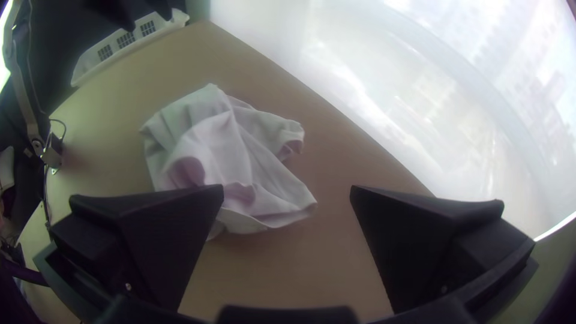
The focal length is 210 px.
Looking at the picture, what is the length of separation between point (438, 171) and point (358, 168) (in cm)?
38.9

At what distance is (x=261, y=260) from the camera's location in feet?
0.884

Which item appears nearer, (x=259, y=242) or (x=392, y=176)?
(x=259, y=242)

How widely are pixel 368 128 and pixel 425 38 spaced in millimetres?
379

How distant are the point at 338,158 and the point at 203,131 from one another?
0.251 metres

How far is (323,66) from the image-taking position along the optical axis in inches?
27.74

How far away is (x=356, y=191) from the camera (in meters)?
0.096

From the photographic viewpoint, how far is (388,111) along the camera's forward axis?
0.600m

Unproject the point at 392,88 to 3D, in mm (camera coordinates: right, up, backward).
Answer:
(311, 146, -549)

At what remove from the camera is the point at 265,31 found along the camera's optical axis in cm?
82.2

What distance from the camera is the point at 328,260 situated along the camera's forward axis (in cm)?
27.6

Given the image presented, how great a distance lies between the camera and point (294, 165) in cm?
36.6

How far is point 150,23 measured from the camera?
2.561 ft

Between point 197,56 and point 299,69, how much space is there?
16.33 inches

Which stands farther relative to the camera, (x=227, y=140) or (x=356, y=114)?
(x=356, y=114)

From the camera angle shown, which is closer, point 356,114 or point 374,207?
point 374,207

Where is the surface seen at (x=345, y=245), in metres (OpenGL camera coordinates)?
(0.093, -0.175, -0.292)

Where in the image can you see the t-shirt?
(228, 150)
